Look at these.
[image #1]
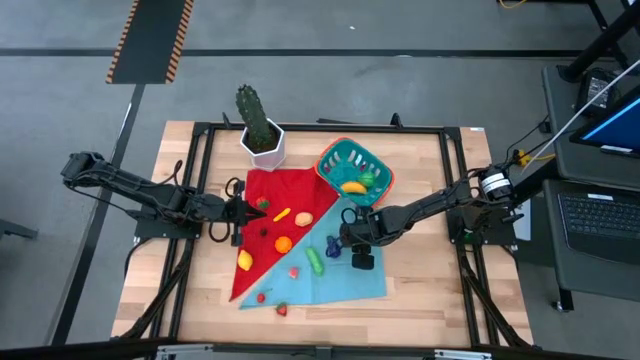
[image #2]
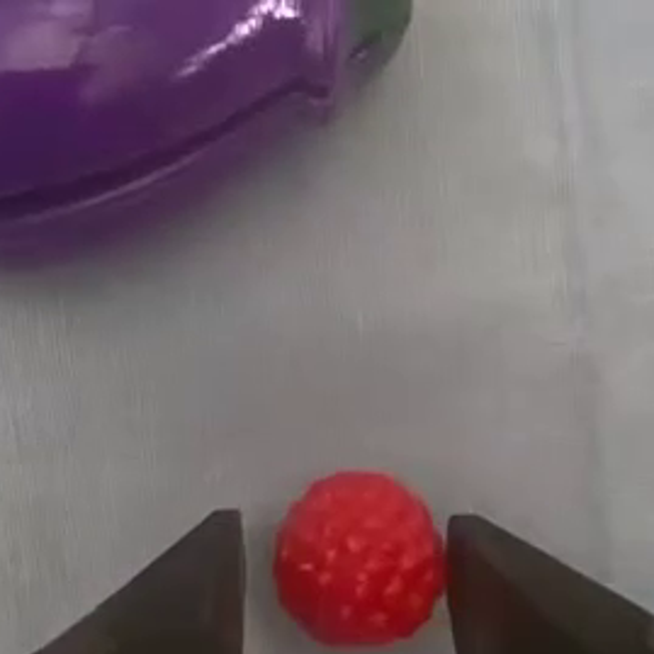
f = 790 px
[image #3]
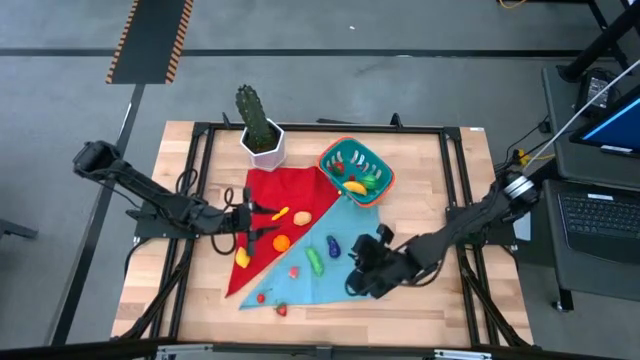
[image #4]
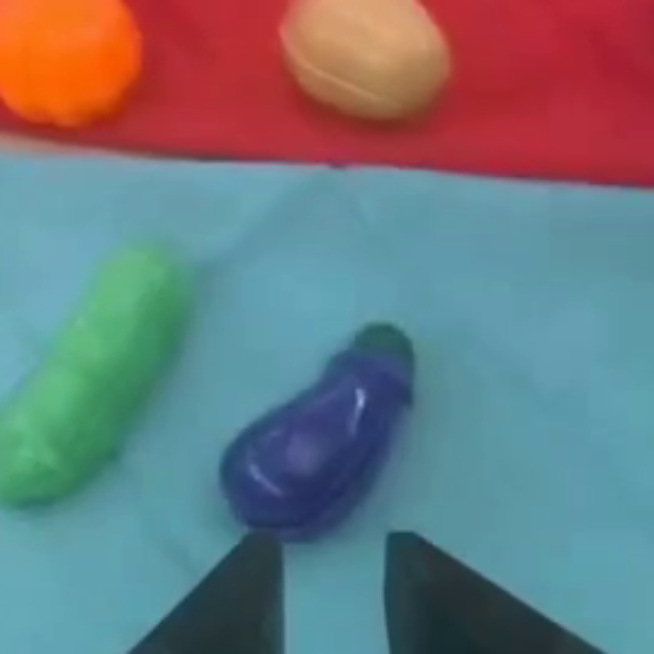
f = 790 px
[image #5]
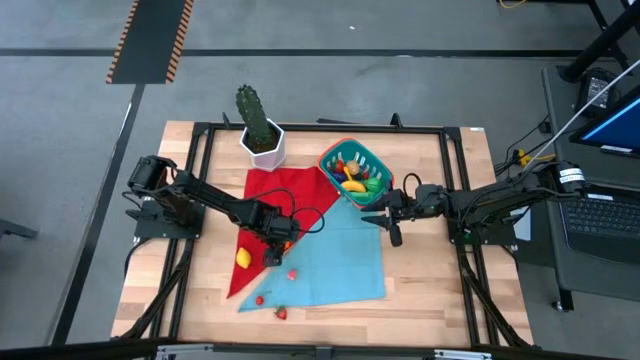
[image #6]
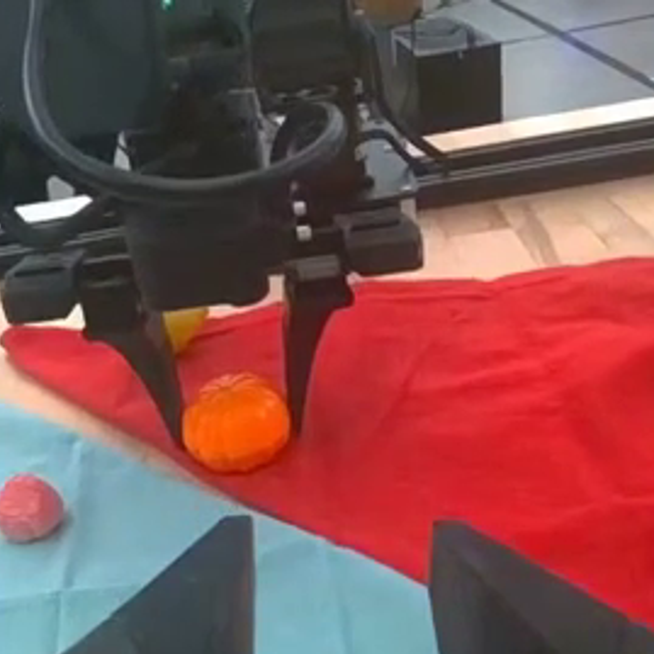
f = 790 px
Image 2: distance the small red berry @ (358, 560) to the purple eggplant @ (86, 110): 6.2cm
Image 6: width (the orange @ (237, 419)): 5.1cm
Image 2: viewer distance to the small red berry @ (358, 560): 10.1cm
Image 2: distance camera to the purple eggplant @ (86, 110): 8.4cm
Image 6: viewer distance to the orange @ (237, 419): 37.0cm
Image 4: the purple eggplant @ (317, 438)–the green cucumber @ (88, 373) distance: 6.7cm
